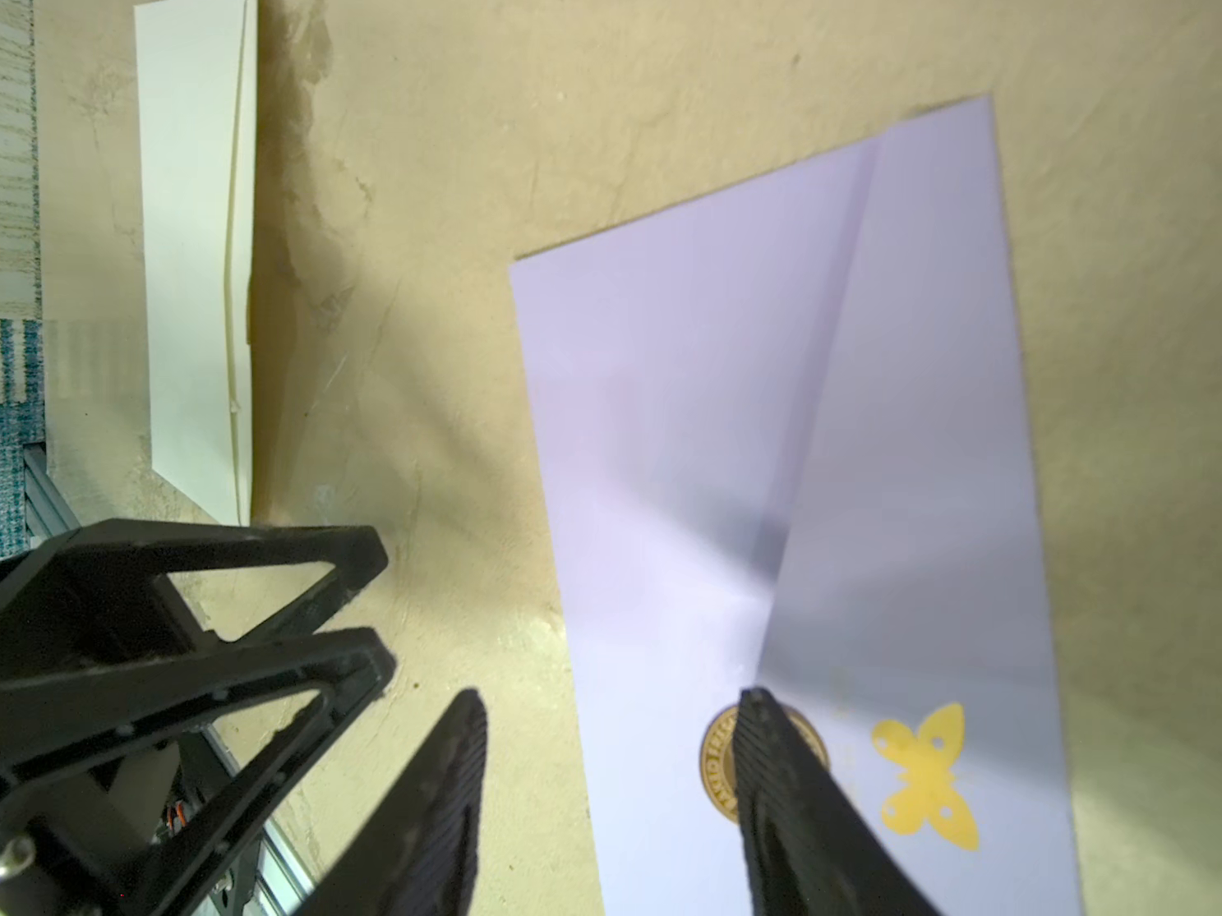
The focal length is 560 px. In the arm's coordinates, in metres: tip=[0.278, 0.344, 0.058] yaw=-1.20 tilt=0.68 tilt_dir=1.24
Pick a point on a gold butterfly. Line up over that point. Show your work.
Gold butterfly: at (928, 798)
Spot straight below the gripper: (709, 638)
Gap right in the picture ≈ 0.046 m
Gap up in the picture ≈ -0.020 m
Picture right, in the arm's axes = (cos(yaw), sin(yaw)) = (cos(-1.20), sin(-1.20)) = (0.362, -0.932)
Picture up, in the arm's axes = (-sin(yaw), cos(yaw)) = (0.932, 0.362)
Move = gap right × picture right + gap up × picture up = 0.046 × (0.362, -0.932) + (-0.020) × (0.932, 0.362) = (-0.002, -0.050) m
Target = tip + move = (0.278, 0.344) + (-0.002, -0.050) = (0.276, 0.294) m
Distance to move = √((-0.002)² + (-0.050)²) = 0.050 m
Lined up before the move (within 0.02 m)? 0.050 ≥ 0.02, so no
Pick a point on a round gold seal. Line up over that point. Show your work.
Round gold seal: at (714, 766)
Spot straight below the gripper: (709, 638)
Gap right in the picture ≈ 0.001 m
Gap up in the picture ≈ -0.030 m
Picture right, in the arm's axes = (cos(yaw), sin(yaw)) = (cos(-1.20), sin(-1.20)) = (0.362, -0.932)
Picture up, in the arm's axes = (-sin(yaw), cos(yaw)) = (0.932, 0.362)
Move = gap right × picture right + gap up × picture up = 0.001 × (0.362, -0.932) + (-0.030) × (0.932, 0.362) = (-0.028, -0.012) m
Target = tip + move = (0.278, 0.344) + (-0.028, -0.012) = (0.250, 0.332) m
Distance to move = √((-0.028)² + (-0.012)²) = 0.030 m
Lined up before the move (within 0.02 m)? 0.030 ≥ 0.02, so no
